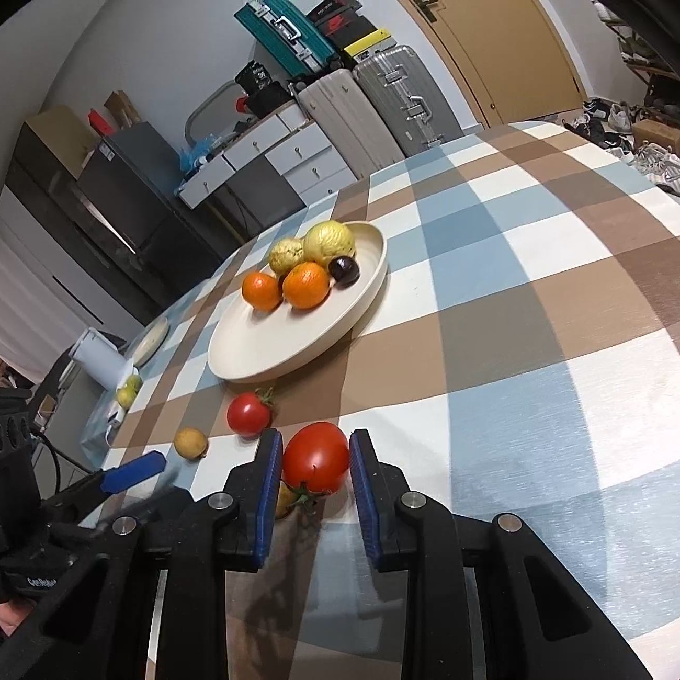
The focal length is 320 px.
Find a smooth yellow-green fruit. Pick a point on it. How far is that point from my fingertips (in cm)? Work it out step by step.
Where the fingertips would meet: at (317, 451), depth ~ 12.9 cm
Smooth yellow-green fruit: at (329, 239), depth ~ 27.6 cm
Forward = object depth - fingertip depth = 27.6 - 12.9 = 14.7 cm
Right of the fingertips ~ 1.3 cm
Down from the fingertips ~ -14.7 cm
Distance = sqrt(forward**2 + right**2 + down**2) = sqrt(14.7**2 + 1.3**2 + (-14.7)**2) = 20.8 cm
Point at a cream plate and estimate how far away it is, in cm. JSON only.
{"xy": [253, 346], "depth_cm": 30.9}
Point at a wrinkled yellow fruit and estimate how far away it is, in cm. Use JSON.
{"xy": [190, 442], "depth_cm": 23.7}
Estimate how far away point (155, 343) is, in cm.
90.7
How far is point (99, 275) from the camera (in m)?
2.460
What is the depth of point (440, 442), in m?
0.142
